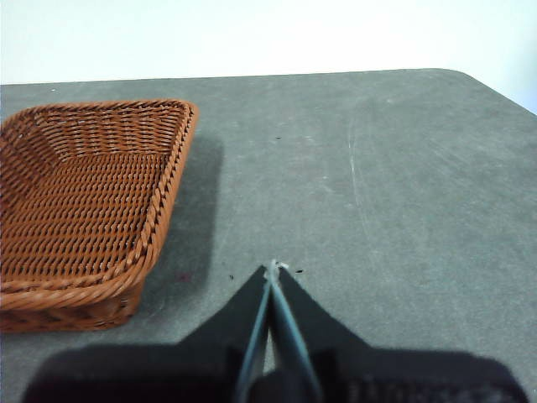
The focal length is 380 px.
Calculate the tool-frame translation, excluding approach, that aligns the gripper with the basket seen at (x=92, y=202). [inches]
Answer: left: 6.6 inches and down: 2.2 inches
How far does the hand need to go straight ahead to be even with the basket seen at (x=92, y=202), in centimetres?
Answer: 21.9 centimetres
